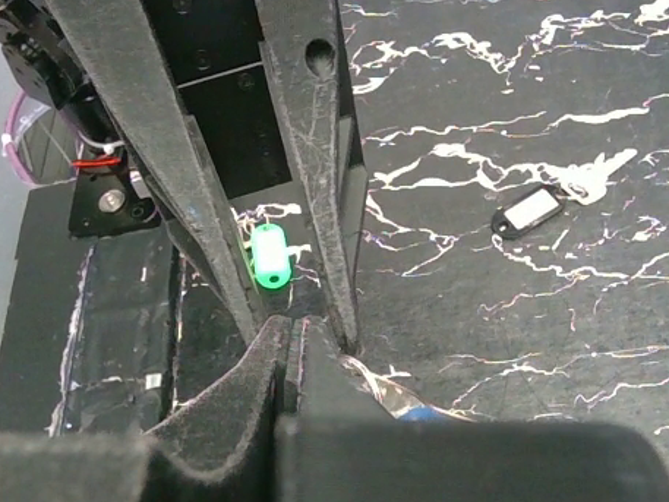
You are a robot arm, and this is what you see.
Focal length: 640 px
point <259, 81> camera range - 19.2 cm
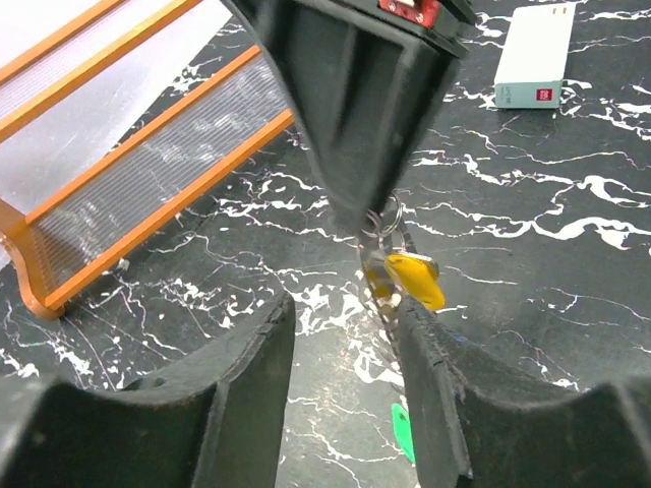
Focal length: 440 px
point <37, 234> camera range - 54.2 cm
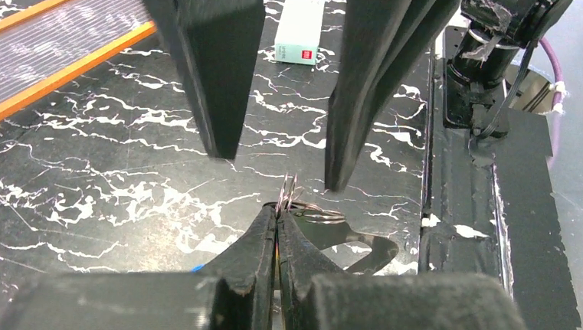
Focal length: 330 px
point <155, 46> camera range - 46.7 cm
